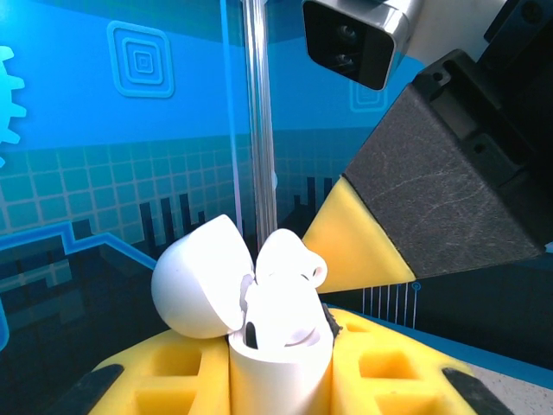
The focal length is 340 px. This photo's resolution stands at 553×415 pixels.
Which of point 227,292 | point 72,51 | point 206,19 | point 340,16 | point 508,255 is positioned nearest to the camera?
point 227,292

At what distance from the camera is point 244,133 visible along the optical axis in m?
0.780

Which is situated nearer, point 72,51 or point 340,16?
point 340,16

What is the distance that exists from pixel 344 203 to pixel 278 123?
2.339 ft

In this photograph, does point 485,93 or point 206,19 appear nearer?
point 485,93

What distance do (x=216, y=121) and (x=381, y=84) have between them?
1.999 ft

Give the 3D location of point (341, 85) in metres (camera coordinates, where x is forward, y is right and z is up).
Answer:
(0.674, 0.131, 0.245)

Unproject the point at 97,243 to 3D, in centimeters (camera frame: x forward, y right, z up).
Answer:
(53.6, -28.8, -5.8)

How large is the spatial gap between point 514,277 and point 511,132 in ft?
1.951

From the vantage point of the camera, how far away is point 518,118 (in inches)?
3.71

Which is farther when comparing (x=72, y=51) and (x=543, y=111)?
(x=72, y=51)

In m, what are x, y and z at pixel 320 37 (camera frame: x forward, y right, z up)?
(0.138, 0.018, 0.070)

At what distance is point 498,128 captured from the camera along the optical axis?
3.89 inches

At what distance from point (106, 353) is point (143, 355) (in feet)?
1.971

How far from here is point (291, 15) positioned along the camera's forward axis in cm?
70.7

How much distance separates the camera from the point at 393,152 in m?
0.095

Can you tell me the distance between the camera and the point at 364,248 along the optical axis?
0.095 meters

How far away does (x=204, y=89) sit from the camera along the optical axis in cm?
67.9

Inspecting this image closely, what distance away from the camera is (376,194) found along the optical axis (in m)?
0.095

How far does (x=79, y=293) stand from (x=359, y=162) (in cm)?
55.7

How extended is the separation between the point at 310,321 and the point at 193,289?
0.94 inches

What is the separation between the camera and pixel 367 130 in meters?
0.662

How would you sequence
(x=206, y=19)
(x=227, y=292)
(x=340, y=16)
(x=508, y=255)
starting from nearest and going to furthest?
1. (x=227, y=292)
2. (x=508, y=255)
3. (x=340, y=16)
4. (x=206, y=19)
